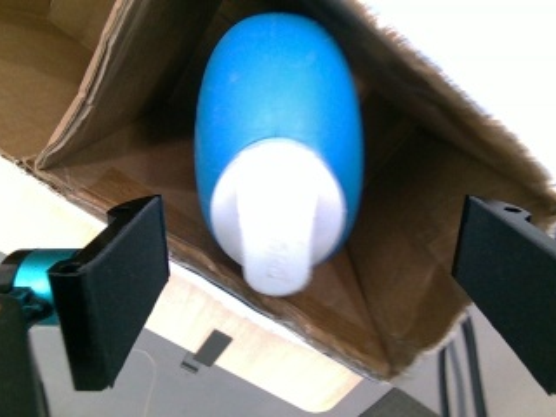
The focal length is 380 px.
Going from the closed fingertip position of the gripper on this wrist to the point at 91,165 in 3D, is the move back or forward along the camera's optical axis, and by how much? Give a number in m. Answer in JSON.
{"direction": "forward", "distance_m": 0.024}

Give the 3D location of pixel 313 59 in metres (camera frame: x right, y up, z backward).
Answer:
(0.011, 0.045, -0.115)

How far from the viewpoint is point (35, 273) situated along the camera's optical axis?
0.076 metres

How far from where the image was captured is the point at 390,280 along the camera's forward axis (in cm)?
20.0

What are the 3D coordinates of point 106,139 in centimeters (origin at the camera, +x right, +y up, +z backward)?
(-7.3, 2.9, -16.0)

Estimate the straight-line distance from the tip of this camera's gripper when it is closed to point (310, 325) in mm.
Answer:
56

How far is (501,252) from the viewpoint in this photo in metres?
0.087

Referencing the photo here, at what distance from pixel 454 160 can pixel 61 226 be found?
312mm

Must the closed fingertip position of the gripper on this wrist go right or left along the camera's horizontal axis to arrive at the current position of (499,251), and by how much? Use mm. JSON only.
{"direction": "right", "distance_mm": 42}

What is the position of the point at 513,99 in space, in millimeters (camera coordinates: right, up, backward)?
(169, 78, -269)

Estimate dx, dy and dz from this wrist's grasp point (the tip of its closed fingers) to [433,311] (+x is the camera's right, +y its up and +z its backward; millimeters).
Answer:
(57, -37, -49)

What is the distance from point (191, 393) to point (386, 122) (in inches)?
14.87

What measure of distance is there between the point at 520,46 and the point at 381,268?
0.609 ft

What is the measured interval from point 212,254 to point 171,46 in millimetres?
103

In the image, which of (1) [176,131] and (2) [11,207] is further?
(2) [11,207]

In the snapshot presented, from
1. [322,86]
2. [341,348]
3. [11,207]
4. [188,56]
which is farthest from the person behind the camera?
[11,207]

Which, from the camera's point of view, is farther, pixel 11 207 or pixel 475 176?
pixel 11 207

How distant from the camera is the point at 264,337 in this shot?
38.9cm

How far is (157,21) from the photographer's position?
13.2 centimetres

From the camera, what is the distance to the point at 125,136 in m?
0.175

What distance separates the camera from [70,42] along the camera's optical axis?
0.241m

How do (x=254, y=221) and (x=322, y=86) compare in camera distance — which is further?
(x=322, y=86)

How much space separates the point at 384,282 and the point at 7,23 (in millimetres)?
245

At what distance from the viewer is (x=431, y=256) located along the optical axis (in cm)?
18.1

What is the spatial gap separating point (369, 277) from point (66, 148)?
0.545ft

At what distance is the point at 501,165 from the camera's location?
0.146 meters

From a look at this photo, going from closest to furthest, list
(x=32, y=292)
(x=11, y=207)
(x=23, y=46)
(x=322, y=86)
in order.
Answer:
(x=32, y=292) < (x=322, y=86) < (x=23, y=46) < (x=11, y=207)
